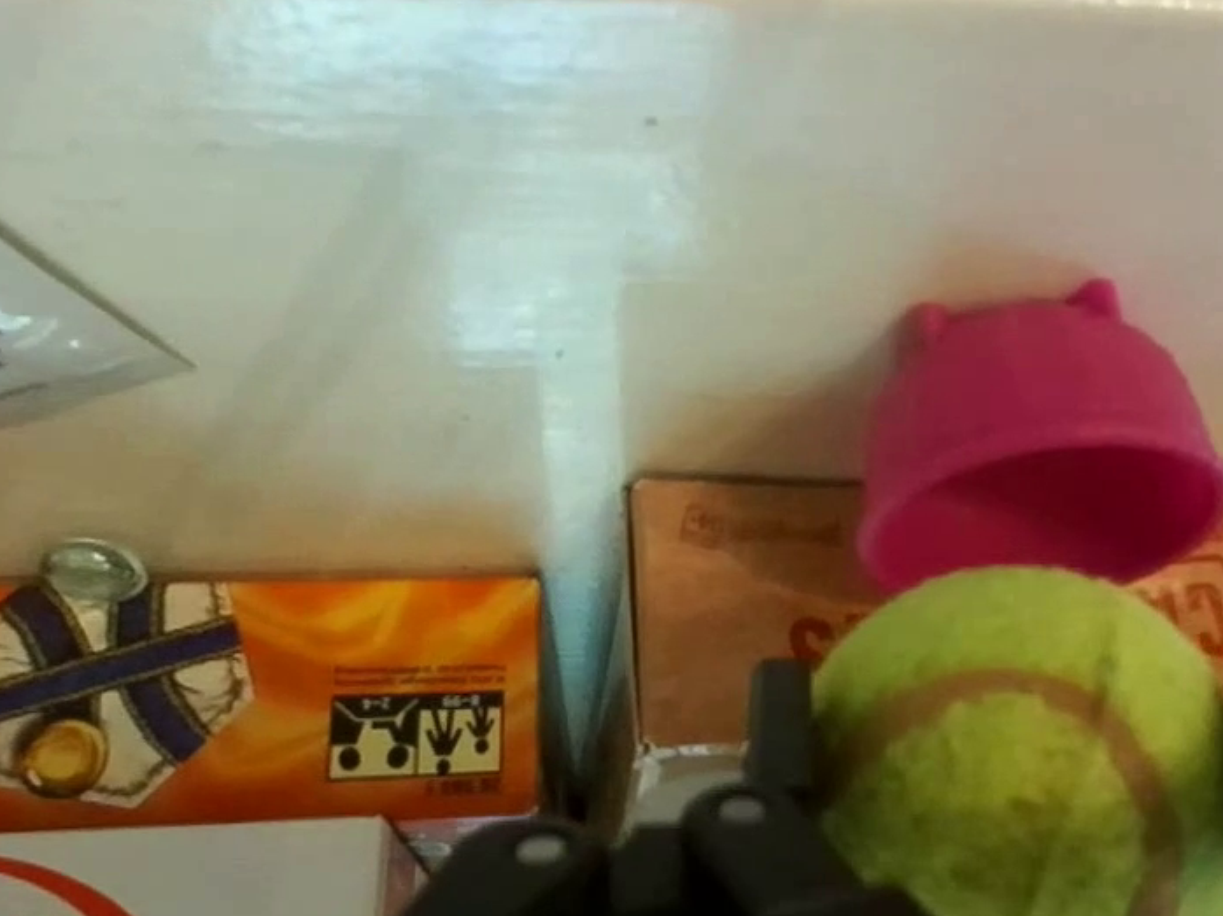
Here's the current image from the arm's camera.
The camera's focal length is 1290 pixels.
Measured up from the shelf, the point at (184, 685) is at 0.024 metres.
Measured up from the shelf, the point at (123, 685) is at 0.024 metres.
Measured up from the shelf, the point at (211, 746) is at 0.037 metres.
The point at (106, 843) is 0.057 metres above the shelf.
